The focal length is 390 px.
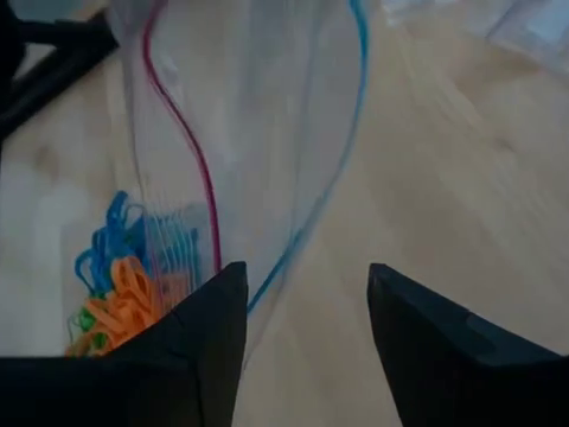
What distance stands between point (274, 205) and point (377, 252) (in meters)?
0.087

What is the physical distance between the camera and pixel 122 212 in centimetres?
36.1

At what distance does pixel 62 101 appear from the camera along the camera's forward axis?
19.90 inches

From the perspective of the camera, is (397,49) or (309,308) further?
(397,49)

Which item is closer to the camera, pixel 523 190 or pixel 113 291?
pixel 523 190

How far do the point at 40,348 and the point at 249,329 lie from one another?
0.223 meters

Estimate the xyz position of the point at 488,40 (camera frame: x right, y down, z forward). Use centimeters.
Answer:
(13.9, -11.7, 26.7)

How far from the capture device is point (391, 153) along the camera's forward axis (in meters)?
0.268

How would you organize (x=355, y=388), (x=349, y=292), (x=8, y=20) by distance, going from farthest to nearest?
(x=349, y=292) > (x=355, y=388) > (x=8, y=20)

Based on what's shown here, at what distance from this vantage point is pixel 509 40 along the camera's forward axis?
259 mm

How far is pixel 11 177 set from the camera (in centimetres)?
48.8

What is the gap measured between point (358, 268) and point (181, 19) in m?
0.374

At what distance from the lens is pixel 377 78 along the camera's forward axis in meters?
0.296

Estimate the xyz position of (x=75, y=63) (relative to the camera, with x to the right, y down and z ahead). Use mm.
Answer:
(-279, -200, 499)

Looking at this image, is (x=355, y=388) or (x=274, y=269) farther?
(x=274, y=269)

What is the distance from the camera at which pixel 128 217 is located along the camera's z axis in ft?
1.154

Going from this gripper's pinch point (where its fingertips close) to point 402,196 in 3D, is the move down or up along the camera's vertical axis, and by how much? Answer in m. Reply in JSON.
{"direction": "up", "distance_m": 0.030}

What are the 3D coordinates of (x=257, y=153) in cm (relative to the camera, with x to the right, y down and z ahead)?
(-2.2, -5.0, 32.0)

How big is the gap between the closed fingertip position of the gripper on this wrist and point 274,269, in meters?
0.165

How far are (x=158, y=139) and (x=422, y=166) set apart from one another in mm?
258

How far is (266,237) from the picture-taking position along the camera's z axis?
28.5 centimetres

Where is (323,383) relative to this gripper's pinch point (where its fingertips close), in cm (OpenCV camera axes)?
(1.7, 8.2, 11.9)

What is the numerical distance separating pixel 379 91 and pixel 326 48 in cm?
7.4

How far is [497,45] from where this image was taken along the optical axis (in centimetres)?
26.3

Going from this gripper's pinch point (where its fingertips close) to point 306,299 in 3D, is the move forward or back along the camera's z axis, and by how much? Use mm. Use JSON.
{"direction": "forward", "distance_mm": 144}

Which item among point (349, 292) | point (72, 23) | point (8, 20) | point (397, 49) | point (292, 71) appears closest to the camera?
point (8, 20)

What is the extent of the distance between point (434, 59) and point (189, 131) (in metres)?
0.221
